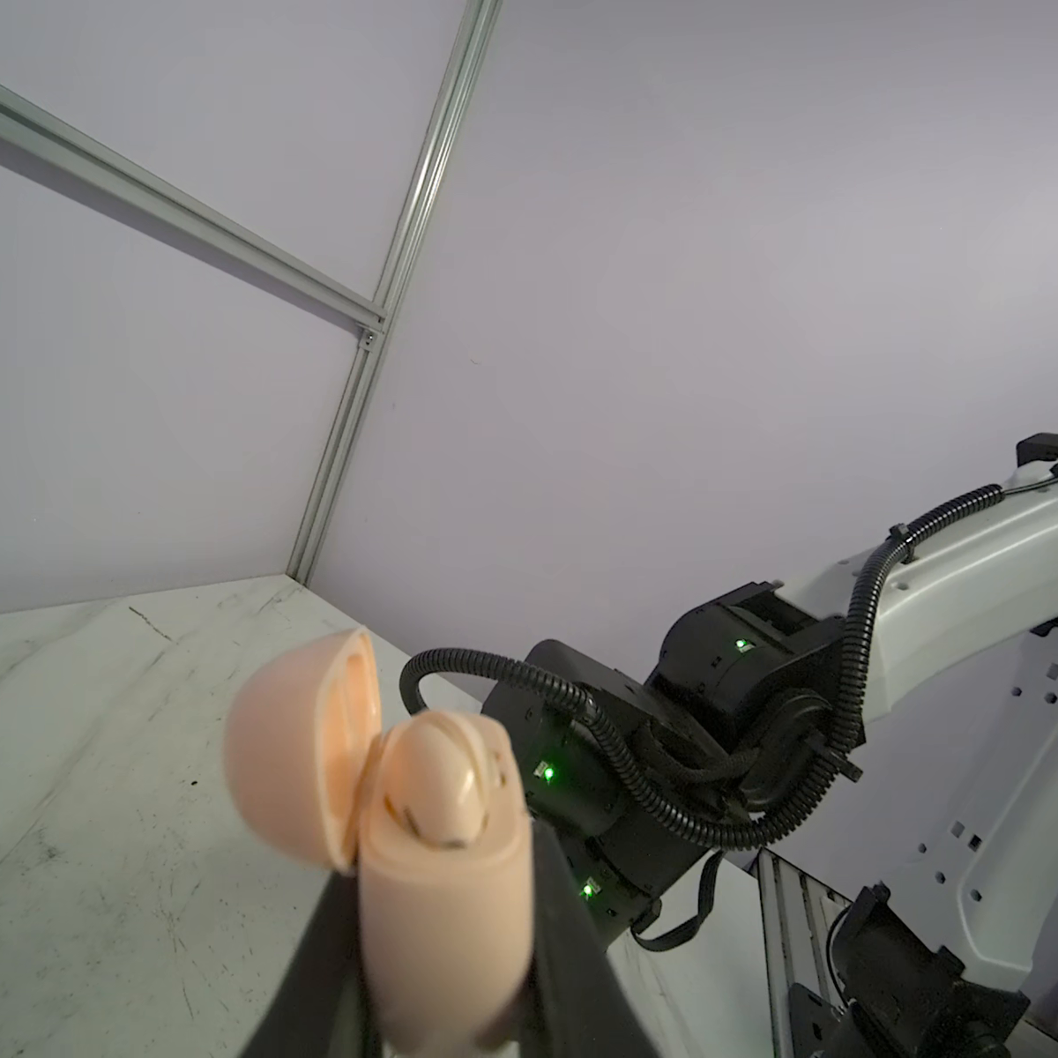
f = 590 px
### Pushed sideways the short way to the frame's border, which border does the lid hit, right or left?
left

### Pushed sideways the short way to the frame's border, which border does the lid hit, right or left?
left

